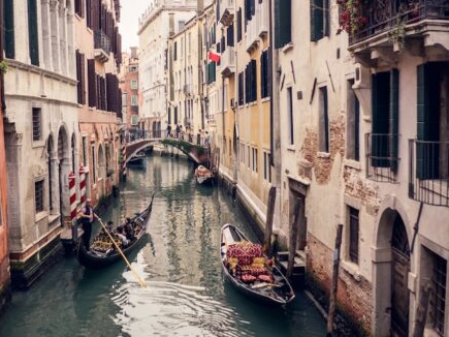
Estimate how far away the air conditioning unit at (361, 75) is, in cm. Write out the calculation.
Edges: (358, 63), (355, 89)
Physical span ≈ 35.5 cm
Span in pixels = √((358 - 355)² + (89 - 63)²) = 26 px
Focal length ≈ 570 px
Distance from the camera = focal length · physical span / span in pixels = 570 · 35.5 / 26 = 778.3 cm
